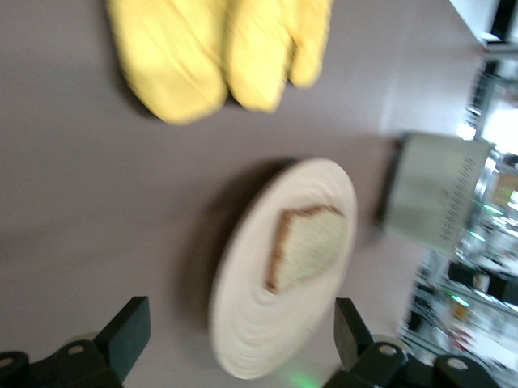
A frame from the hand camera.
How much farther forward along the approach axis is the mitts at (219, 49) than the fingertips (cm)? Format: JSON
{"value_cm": 10.3}
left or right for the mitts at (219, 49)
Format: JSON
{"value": "left"}
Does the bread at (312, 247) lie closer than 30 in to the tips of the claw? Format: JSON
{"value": true}
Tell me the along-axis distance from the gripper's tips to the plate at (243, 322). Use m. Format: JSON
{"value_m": 0.208}
